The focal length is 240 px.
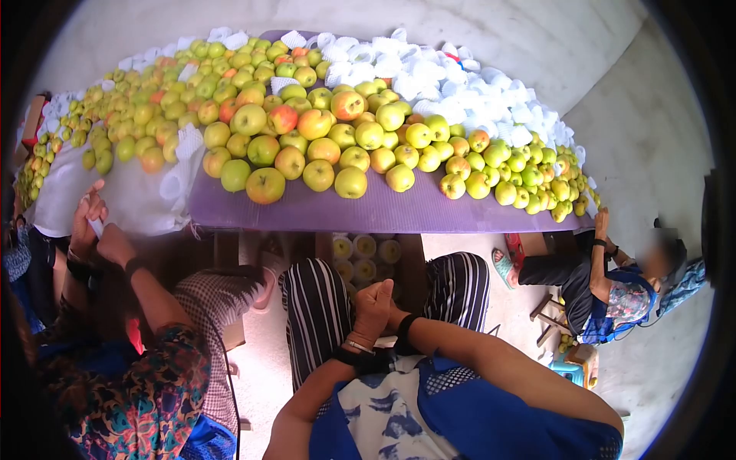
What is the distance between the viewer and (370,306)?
36.6cm

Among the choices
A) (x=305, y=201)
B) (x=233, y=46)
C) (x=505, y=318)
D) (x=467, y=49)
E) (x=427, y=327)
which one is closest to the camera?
(x=427, y=327)

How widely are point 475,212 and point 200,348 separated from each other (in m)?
0.655

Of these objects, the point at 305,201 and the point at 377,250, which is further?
the point at 377,250

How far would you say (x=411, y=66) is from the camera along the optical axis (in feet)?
1.828

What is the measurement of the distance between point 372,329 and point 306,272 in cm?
14.3

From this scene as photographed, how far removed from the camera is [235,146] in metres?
0.421

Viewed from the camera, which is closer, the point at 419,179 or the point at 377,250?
the point at 419,179

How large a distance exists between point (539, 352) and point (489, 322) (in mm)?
519

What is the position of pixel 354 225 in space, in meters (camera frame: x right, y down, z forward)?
(-0.014, -0.004, 0.469)

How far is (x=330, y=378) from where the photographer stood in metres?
0.308

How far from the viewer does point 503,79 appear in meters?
0.626

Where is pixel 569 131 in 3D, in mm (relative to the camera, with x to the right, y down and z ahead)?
(1151, -530, 822)

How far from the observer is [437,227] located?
51.5 centimetres

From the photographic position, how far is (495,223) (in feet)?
1.865

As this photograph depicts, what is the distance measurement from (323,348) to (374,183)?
35.2 cm

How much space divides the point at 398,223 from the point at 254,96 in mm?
426

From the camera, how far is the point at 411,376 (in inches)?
11.78

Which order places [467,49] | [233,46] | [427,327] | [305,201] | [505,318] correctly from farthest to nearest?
1. [505,318]
2. [467,49]
3. [233,46]
4. [305,201]
5. [427,327]

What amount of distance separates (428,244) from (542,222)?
531 millimetres

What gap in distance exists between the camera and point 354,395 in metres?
0.259

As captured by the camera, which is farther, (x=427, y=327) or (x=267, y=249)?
(x=267, y=249)

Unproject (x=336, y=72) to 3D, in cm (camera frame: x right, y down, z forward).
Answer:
(-6.6, -42.5, 53.7)
